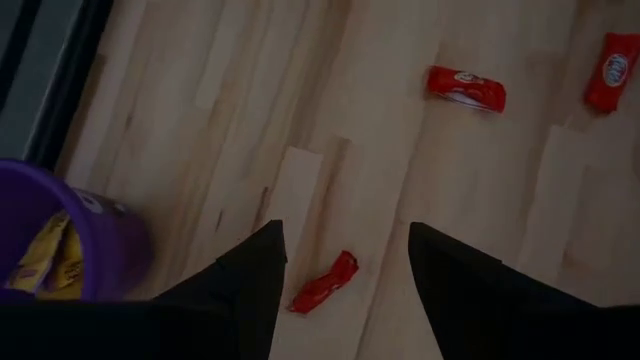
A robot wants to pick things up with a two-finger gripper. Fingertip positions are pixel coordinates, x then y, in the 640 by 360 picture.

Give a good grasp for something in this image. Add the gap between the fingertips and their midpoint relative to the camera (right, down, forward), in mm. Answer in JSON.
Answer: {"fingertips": [[456, 113], [480, 68]], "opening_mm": 59, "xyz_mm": [162, -102, 356]}

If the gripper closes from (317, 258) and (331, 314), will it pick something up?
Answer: Yes

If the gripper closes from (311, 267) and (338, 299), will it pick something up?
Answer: Yes

